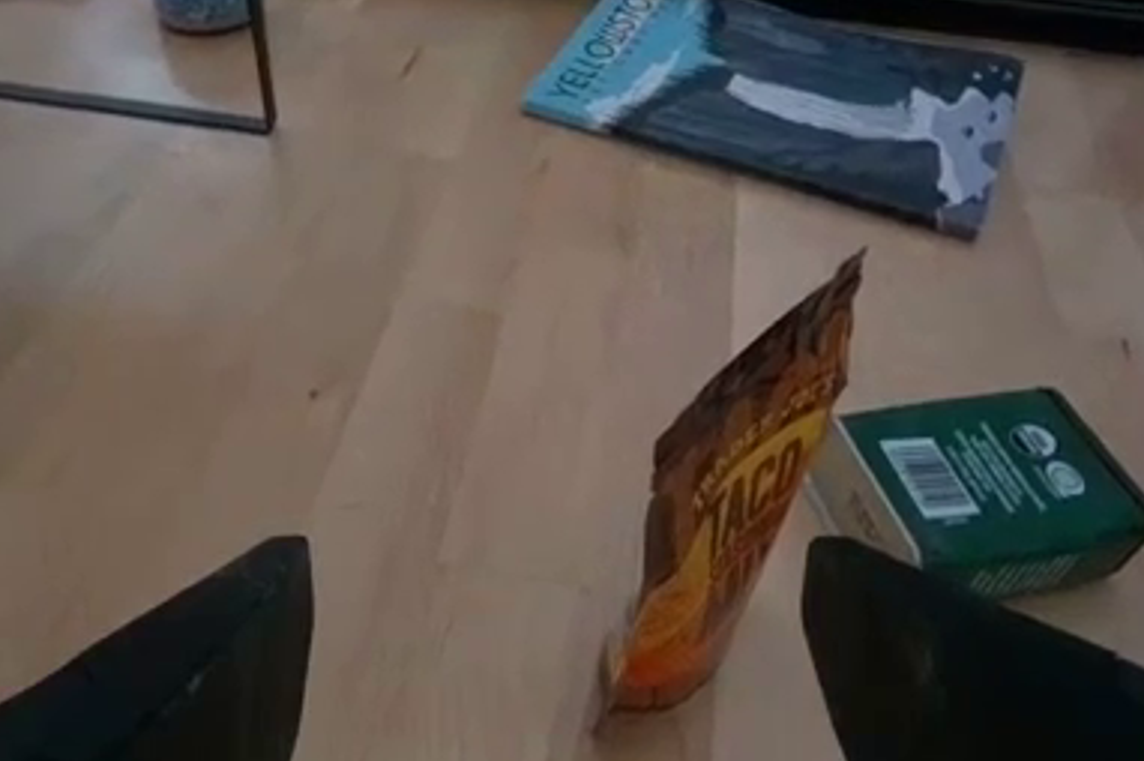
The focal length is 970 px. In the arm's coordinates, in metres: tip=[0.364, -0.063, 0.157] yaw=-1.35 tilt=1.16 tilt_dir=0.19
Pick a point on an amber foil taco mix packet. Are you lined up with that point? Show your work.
Amber foil taco mix packet: at (738, 444)
Going straight down, the gripper lands: below the image
Offset right in the image ~ 0.046 m
Offset up in the image ~ 0.075 m
Image right, in the arm's axes = (cos(yaw), sin(yaw)) = (cos(-1.35), sin(-1.35)) = (0.219, -0.976)
Image up, in the arm's axes = (-sin(yaw), cos(yaw)) = (0.976, 0.219)
Move = offset right * image right + offset up * image up = 0.046 * (0.219, -0.976) + 0.075 * (0.976, 0.219) = (0.083, -0.028) m
Target = tip + move = (0.364, -0.063) + (0.083, -0.028) = (0.447, -0.091) m
Length of the move = sqrt(0.083**2 + (-0.028)**2) = 0.088 m
Lined up (within 0.02 m)? 0.088 >= 0.02, so no
